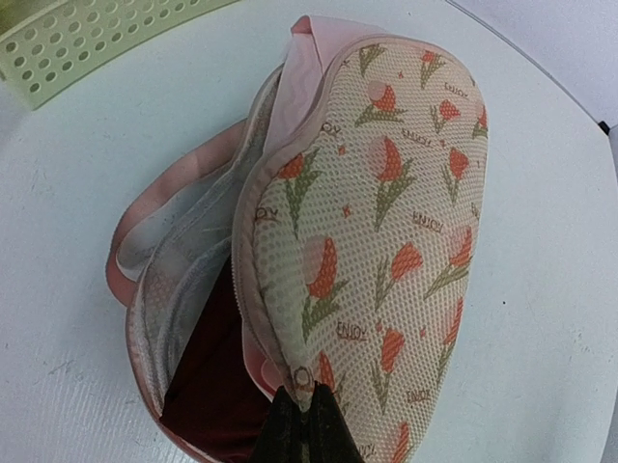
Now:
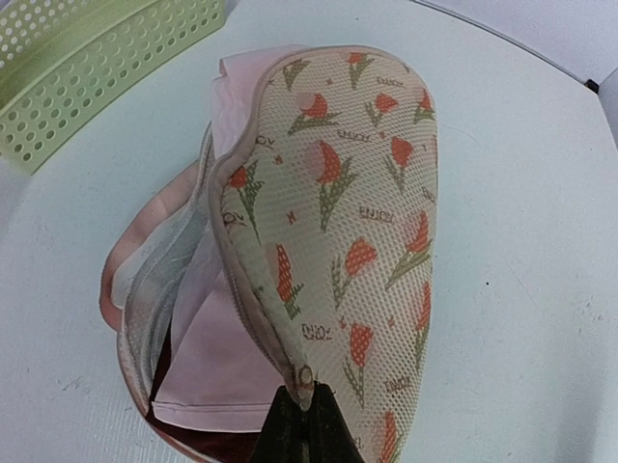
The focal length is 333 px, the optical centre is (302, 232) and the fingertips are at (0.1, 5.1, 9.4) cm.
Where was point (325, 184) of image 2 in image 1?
[384, 183]
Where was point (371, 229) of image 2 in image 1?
[421, 235]
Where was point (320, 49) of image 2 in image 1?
[397, 38]
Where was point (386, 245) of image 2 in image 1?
[432, 254]
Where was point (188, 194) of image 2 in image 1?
[229, 155]
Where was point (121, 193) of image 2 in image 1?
[143, 147]
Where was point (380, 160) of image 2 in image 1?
[438, 168]
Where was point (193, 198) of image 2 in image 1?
[238, 161]
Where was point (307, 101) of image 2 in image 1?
[377, 91]
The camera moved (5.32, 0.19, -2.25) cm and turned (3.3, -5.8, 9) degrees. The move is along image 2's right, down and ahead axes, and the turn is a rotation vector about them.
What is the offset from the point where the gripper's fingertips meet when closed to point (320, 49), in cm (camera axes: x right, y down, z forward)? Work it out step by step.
Match in image 1: (397, 38)
Lens distortion: too large to triangulate
Estimated depth ≈ 22.0 cm
Right of the camera ≈ 1.3 cm
Down from the camera ≈ -13.5 cm
From the fingertips = (right, down, depth) - fingertips = (1.3, -13.5, 22.0) - (0.1, 5.1, 9.4) = (1.2, -18.6, 12.6) cm
Between the fingers? no
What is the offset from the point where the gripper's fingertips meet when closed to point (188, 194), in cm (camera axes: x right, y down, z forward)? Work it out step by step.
Match in image 1: (229, 155)
Lens distortion: small
Without the rotation = (229, 155) rotated by (-3.3, 5.8, -9) degrees = (255, 185)
Parallax in x = 255 - 188 = 67 px
Pixels from centre = 255 - 302 = -47 px
Depth = (focal length · move right - pixels from centre · move ahead) / parallax = (333 · 5.32 - (-47) · (-2.25)) / 67 = (1771.56 - 105.75) / 67 = 1665.81 / 67 = 24.9 cm
Right of the camera ≈ -8.9 cm
Down from the camera ≈ -3.0 cm
From the fingertips = (right, down, depth) - fingertips = (-8.9, -3.0, 24.9) - (0.1, 5.1, 9.4) = (-9.0, -8.1, 15.5) cm
Between the fingers? no
